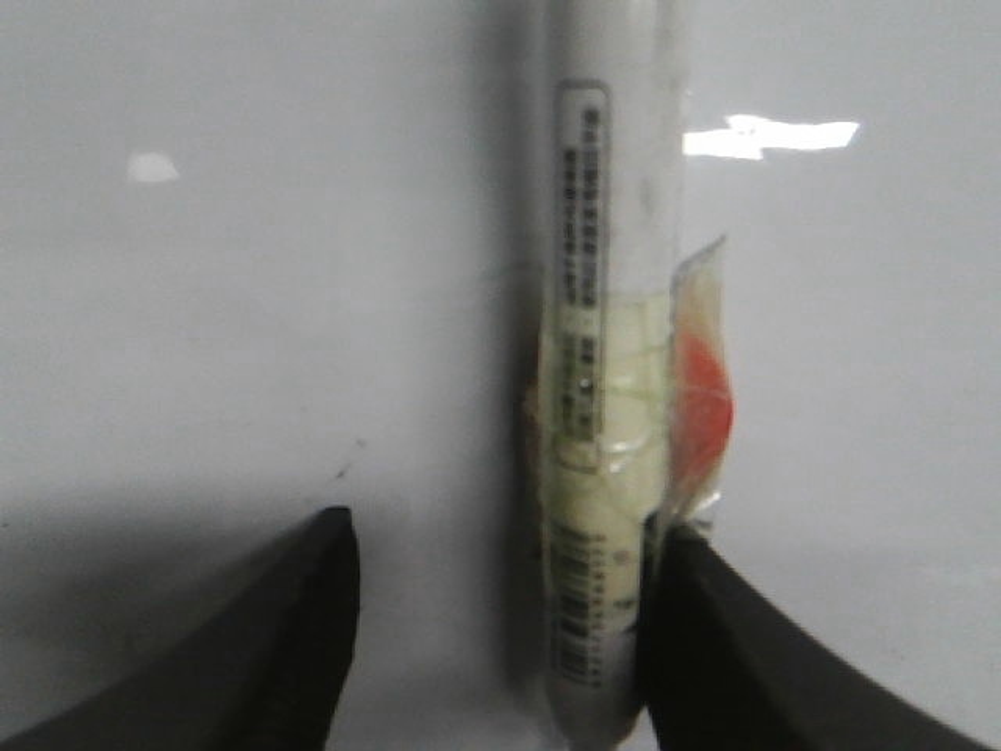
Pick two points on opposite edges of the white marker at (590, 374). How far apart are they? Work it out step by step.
True size ≈ 1.5 cm
Edges: (540, 373), (666, 376)
Size in the image = √((666 - 540)² + (376 - 373)²) = 126 px
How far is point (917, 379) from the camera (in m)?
0.113
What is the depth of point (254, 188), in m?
0.106
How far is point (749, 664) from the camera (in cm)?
7.5
